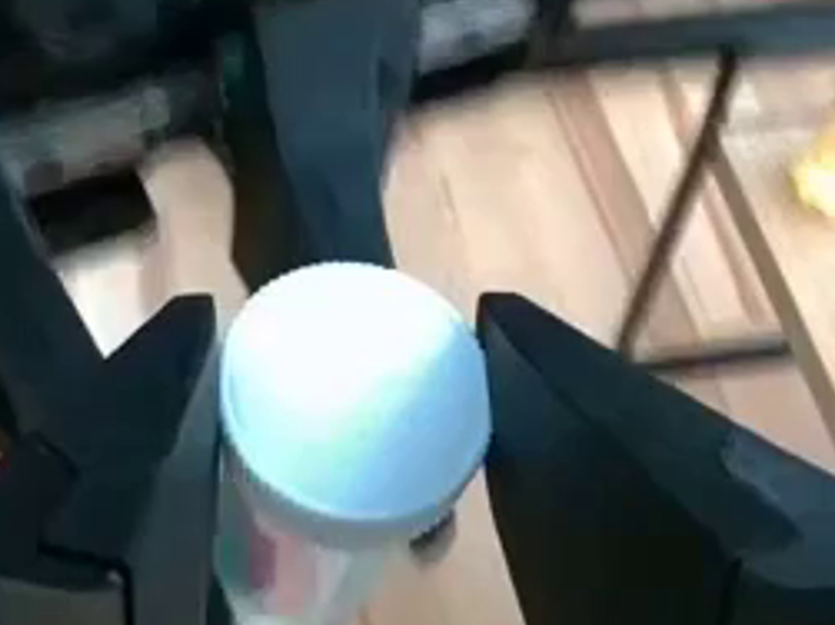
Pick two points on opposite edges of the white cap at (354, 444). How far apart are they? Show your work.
Actual size ≈ 2.6 cm
Edges: (354, 264), (354, 546)
Size in the image = 546 - 264 = 282 px
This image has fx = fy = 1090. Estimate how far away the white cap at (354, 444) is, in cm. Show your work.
Depth = focal length × actual size / size in the image = 1090 × 2.6 / 282 = 10.0 cm
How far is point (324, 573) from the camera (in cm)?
11.2
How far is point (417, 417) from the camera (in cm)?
9.9
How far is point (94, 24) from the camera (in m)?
0.16
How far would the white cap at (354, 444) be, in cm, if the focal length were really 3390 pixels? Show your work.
Depth = focal length × actual size / size in the image = 3390 × 2.6 / 282 = 31.3 cm
